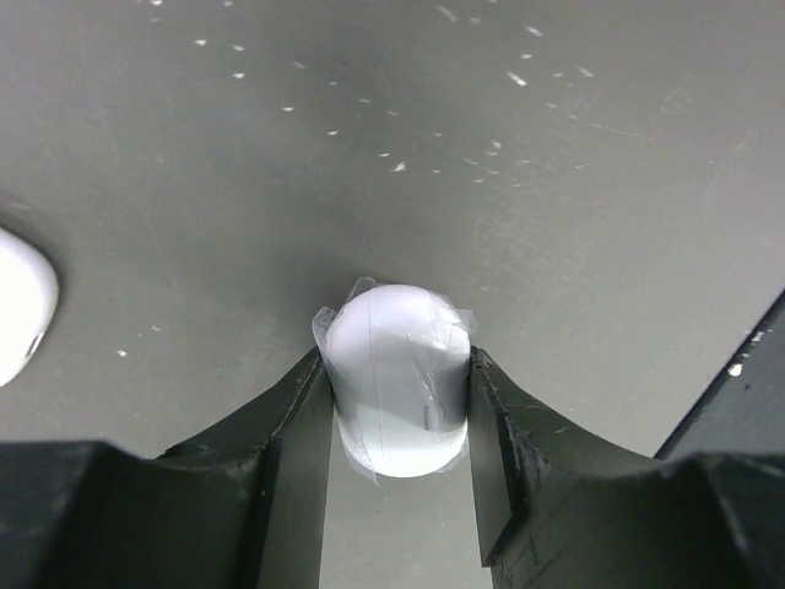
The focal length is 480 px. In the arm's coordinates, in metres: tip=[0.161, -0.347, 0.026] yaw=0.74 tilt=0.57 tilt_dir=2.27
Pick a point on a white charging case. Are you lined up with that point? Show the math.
White charging case: pixel (28, 279)
Spot straight below the gripper: (401, 356)
Offset right in the image ≈ -0.106 m
Offset up in the image ≈ 0.028 m
Image right, in the arm's axes = (cos(yaw), sin(yaw)) = (cos(0.74), sin(0.74)) = (0.738, 0.674)
Image up, in the arm's axes = (-sin(yaw), cos(yaw)) = (-0.674, 0.738)
Move = offset right * image right + offset up * image up = -0.106 * (0.738, 0.674) + 0.028 * (-0.674, 0.738) = (-0.097, -0.051) m
Goal = tip + move = (0.161, -0.347) + (-0.097, -0.051) = (0.064, -0.398) m
Length of the move = sqrt((-0.097)^2 + (-0.051)^2) = 0.110 m
Lined up (within 0.02 m)? 0.110 >= 0.02, so no
